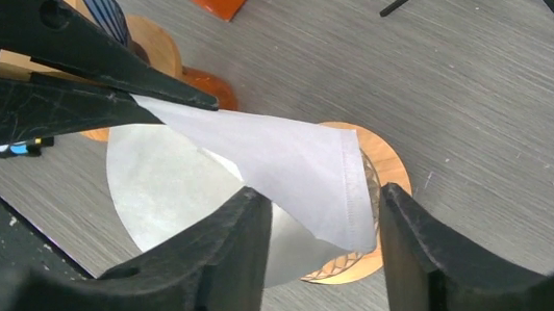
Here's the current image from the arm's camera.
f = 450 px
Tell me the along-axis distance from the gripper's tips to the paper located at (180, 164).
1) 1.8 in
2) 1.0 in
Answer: 2)
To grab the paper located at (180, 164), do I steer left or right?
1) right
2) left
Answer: 2)
